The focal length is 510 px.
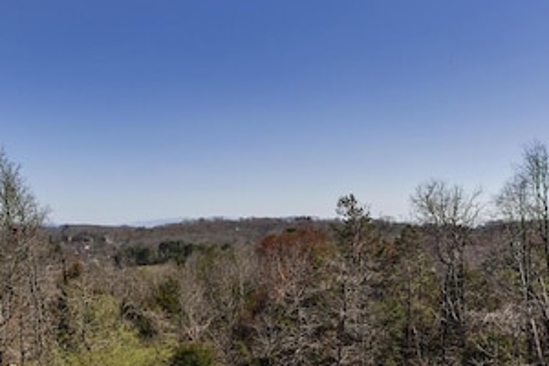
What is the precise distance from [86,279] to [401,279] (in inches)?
447

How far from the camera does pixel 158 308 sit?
20.7 meters

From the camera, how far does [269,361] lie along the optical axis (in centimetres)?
1837

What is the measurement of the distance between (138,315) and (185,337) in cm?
218

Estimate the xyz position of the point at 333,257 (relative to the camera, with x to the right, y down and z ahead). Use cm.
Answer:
(216, 271, 1796)

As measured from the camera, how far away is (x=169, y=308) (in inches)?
824

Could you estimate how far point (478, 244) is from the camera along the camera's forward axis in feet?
56.0

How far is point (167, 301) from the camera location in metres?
21.2

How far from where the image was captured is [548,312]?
1476cm

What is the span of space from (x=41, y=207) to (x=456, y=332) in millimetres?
14297

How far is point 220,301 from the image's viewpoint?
20.9m

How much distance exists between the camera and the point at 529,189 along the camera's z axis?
16468mm

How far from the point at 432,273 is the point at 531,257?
321 centimetres

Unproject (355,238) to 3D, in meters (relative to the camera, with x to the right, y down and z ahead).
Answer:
(2.90, 2.03, 17.70)

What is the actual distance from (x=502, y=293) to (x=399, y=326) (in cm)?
362

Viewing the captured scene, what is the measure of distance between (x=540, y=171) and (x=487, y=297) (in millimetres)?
4478

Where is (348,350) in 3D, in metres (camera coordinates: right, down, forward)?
(2.47, 5.58, 16.32)

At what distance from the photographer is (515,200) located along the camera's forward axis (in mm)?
16536
